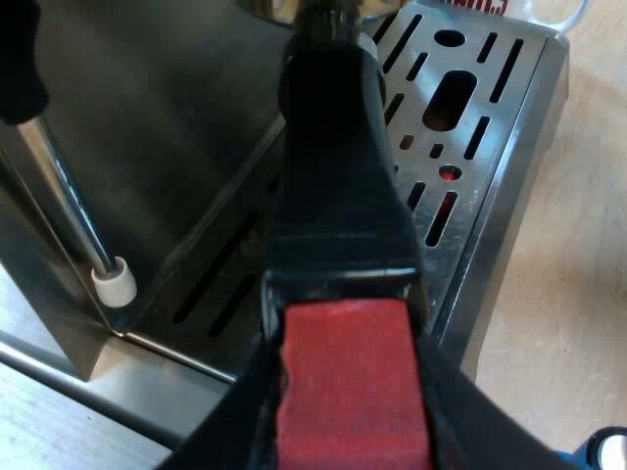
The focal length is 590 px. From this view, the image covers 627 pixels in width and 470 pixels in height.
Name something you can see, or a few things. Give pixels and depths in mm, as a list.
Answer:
- handle (338, 176): 110 mm
- slotted drip tray (490, 117): 312 mm
- pale wooden desk (578, 294): 312 mm
- coffee machine (147, 117): 203 mm
- thin metal steam pipe (69, 206): 177 mm

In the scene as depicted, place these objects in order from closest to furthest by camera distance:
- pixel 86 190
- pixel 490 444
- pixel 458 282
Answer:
pixel 490 444 → pixel 86 190 → pixel 458 282

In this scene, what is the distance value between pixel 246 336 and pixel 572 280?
0.186 meters

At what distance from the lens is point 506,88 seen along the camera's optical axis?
0.326 meters

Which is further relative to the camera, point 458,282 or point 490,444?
point 458,282

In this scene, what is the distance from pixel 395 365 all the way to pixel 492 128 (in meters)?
0.247

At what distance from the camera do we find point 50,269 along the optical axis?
189 mm

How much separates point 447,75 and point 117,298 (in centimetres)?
22.5

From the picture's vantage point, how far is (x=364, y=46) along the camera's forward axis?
0.479 ft

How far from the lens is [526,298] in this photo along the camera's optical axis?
310 mm

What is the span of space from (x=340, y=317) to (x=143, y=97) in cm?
13.8

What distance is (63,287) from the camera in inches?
7.75

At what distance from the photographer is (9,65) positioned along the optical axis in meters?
0.135

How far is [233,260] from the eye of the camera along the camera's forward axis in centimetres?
25.1

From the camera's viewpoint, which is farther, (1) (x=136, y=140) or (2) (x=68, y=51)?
(1) (x=136, y=140)

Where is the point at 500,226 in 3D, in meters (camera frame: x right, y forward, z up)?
(0.081, 0.270, 0.010)

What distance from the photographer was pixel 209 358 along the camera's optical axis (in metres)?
0.221

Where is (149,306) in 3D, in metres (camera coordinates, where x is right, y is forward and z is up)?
(-0.068, 0.234, -0.023)
